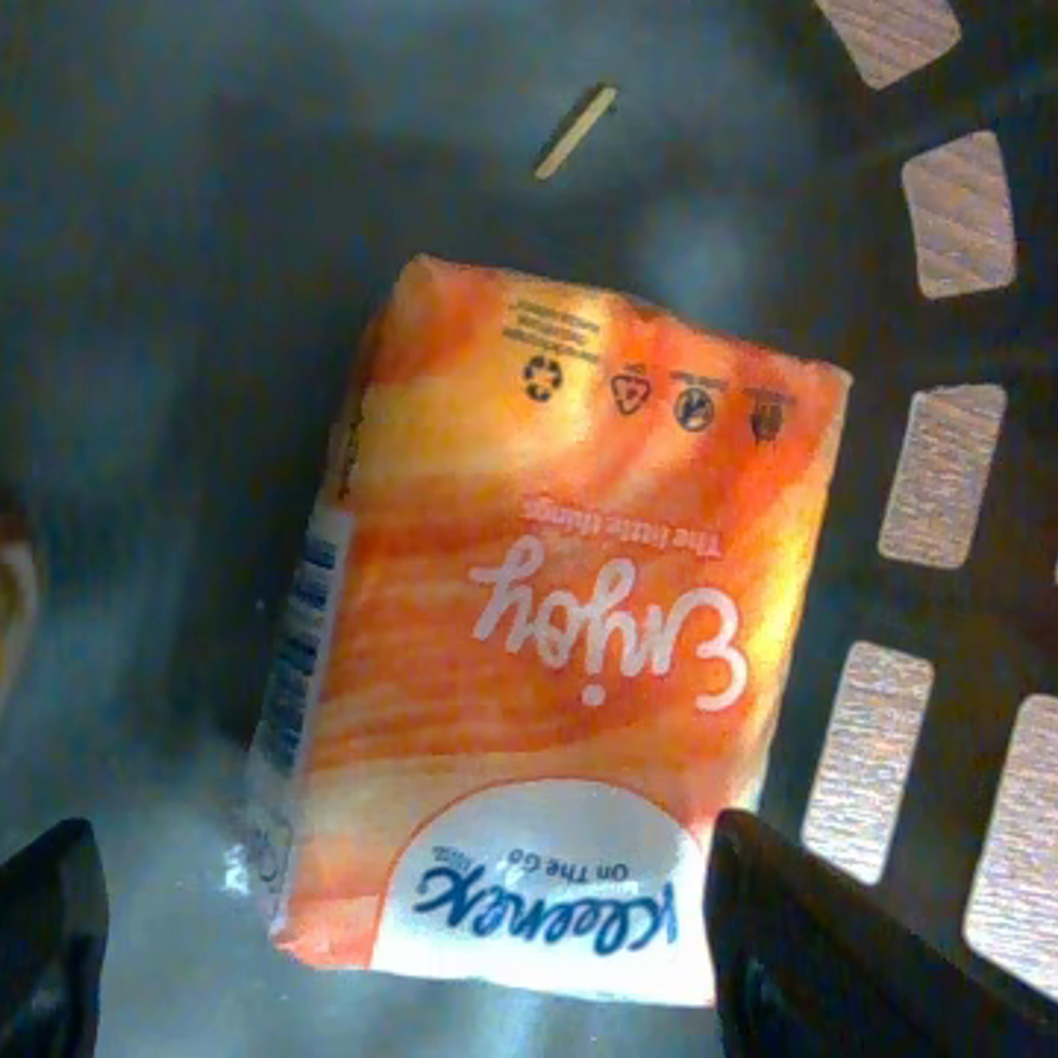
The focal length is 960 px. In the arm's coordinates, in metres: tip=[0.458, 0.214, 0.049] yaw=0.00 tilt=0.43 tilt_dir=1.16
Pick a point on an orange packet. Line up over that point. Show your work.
Orange packet: pixel (542, 615)
Where the gripper would land: (396, 856)
Offset right in the picture ≈ 0.015 m
Offset up in the picture ≈ 0.025 m
Picture right, in the arm's axes = (cos(yaw), sin(yaw)) = (cos(0.00), sin(0.00)) = (1.000, 0.000)
Picture up, in the arm's axes = (-sin(yaw), cos(yaw)) = (0.000, 1.000)
Move = offset right × picture right + offset up × picture up = 0.015 × (1.000, 0.000) + 0.025 × (0.000, 1.000) = (0.015, 0.025) m
Target = tip + move = (0.458, 0.214) + (0.015, 0.025) = (0.473, 0.239) m
Length of the move = √(0.015² + 0.025²) = 0.029 m
Lined up to begin with (within 0.02 m)? 0.029 ≥ 0.02, so no
